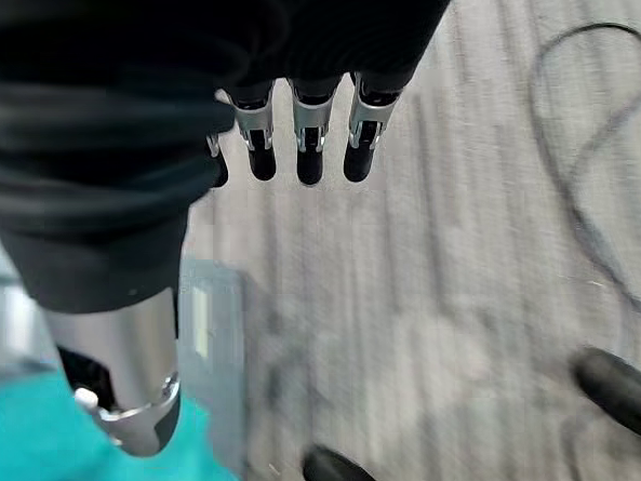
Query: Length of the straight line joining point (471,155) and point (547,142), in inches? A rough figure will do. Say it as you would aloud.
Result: Four inches
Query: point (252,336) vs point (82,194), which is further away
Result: Point (252,336)
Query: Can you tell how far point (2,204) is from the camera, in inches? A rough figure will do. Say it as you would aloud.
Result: Two inches
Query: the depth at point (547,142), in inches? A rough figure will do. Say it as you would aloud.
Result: Twenty inches
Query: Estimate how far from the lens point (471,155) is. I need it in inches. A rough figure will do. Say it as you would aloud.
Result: Twenty-one inches
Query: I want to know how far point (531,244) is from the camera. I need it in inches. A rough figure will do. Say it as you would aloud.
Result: Nineteen inches
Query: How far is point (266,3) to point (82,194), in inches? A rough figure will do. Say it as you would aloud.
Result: Two inches
